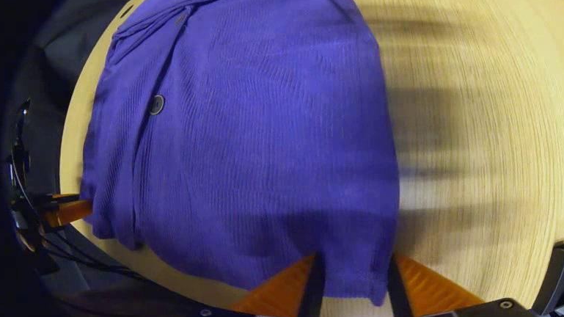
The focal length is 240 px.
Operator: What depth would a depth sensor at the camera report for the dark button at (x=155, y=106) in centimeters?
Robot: 20 cm.
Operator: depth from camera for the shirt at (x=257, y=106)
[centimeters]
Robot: 15 cm.
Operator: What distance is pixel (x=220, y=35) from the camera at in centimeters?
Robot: 18 cm.
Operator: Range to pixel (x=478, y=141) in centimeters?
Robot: 11 cm.
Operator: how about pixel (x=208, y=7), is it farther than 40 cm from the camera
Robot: No.
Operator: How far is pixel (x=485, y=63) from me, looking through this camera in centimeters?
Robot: 11 cm.
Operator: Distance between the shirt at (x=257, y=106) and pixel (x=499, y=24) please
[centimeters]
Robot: 22 cm.
